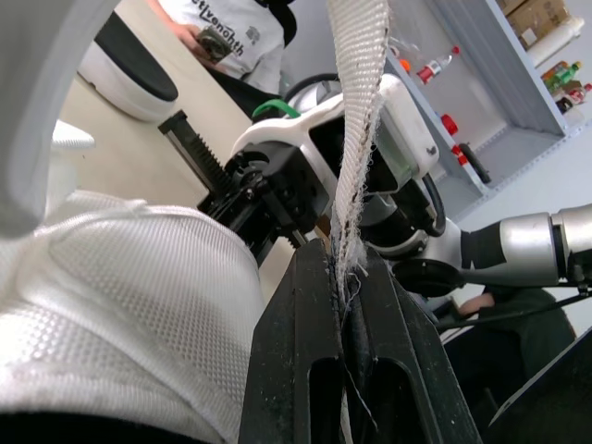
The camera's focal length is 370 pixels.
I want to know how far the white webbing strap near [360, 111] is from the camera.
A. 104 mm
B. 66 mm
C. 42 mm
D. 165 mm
B
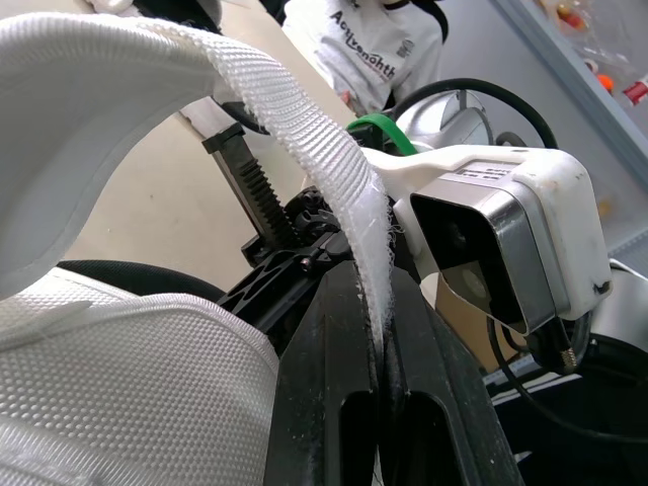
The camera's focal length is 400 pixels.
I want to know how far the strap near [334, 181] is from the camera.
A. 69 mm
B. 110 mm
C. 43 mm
A
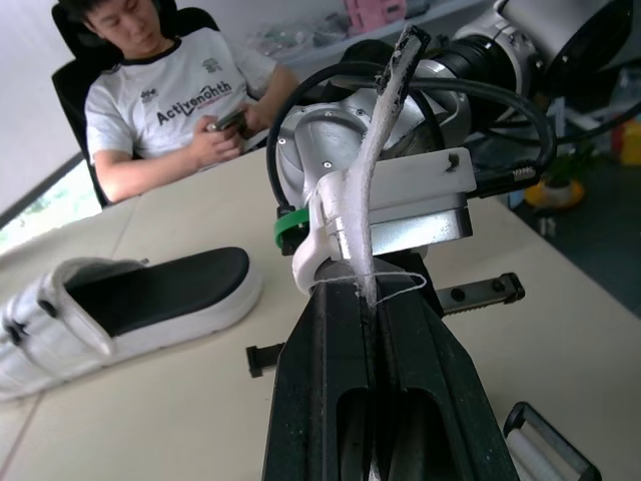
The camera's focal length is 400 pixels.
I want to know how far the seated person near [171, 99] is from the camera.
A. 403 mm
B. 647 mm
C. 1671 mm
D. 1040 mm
D
